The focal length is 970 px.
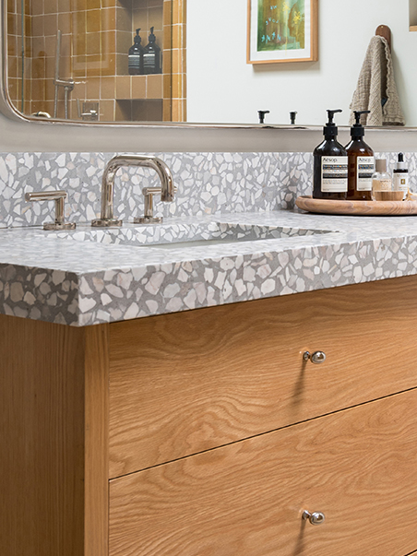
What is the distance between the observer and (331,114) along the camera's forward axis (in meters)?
2.09

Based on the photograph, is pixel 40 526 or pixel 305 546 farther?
pixel 305 546

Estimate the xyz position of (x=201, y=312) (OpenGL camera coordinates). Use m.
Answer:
(-0.01, -0.04, -1.19)

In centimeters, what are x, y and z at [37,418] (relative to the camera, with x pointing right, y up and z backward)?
(-19, -16, -114)

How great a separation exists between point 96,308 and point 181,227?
2.45ft

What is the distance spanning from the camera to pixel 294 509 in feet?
4.39

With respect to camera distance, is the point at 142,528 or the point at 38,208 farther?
the point at 38,208

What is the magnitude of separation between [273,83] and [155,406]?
1.15 m

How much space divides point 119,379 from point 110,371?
0.06 ft

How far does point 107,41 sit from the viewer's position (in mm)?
1778

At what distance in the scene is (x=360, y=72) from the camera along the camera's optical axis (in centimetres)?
234

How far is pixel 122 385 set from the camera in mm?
1113

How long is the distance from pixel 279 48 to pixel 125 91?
0.45 m

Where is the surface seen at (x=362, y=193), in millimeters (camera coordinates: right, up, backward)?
(349, 193, -2170)

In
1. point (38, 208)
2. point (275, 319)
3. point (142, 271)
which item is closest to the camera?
point (142, 271)

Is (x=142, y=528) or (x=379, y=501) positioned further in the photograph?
(x=379, y=501)

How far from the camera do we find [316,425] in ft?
4.48

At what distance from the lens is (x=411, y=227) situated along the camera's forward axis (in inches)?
65.7

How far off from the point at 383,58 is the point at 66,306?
1.58 meters

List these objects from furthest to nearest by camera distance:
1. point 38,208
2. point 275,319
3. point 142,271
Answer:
point 38,208
point 275,319
point 142,271

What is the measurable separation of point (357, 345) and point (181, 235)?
0.48 meters

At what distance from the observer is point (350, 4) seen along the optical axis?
89.4 inches

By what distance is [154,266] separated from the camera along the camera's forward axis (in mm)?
1103
